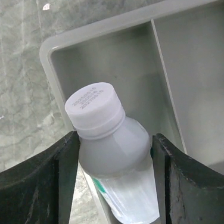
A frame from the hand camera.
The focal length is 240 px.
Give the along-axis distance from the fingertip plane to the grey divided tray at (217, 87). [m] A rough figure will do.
~0.05 meters.
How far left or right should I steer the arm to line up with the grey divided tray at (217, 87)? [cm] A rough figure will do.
Right: 7 centimeters.
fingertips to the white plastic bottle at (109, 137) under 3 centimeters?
Yes.
